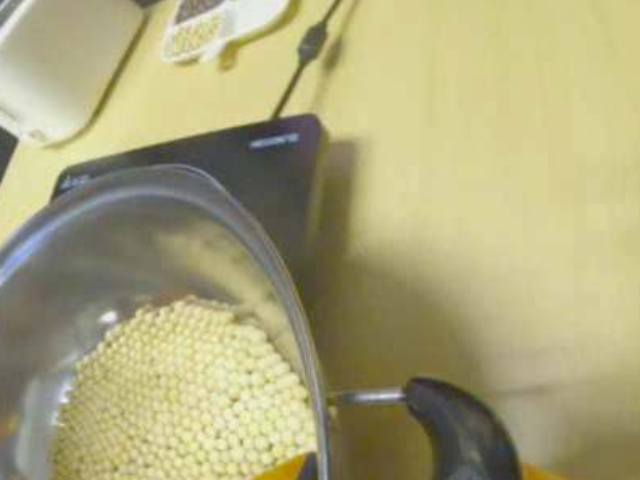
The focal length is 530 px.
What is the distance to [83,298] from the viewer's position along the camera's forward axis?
260 millimetres

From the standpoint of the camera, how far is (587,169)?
284 mm

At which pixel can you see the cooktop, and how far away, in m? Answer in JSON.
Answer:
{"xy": [257, 155], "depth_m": 0.325}

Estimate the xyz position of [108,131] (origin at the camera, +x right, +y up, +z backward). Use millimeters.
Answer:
(-231, 132, -519)

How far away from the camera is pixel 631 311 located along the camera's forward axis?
9.41 inches

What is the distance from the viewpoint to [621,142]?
28.0 cm

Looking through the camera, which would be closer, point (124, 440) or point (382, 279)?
point (124, 440)

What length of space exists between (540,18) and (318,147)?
0.219m

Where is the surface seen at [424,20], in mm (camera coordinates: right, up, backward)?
(82, 211, -395)

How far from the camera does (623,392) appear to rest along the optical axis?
0.223 meters

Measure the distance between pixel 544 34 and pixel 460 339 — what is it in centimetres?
26.4

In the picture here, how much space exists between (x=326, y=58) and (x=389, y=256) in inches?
8.60

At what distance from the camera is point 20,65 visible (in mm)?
422

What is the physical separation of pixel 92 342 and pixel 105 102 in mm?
393

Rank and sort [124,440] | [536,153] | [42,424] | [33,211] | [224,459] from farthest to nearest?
[33,211]
[536,153]
[42,424]
[124,440]
[224,459]

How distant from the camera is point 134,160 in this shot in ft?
1.237

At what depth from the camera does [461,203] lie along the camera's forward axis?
31.2 cm

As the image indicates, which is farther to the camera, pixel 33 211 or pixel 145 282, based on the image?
pixel 33 211

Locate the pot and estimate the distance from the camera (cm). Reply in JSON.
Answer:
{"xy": [87, 260], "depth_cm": 24.9}
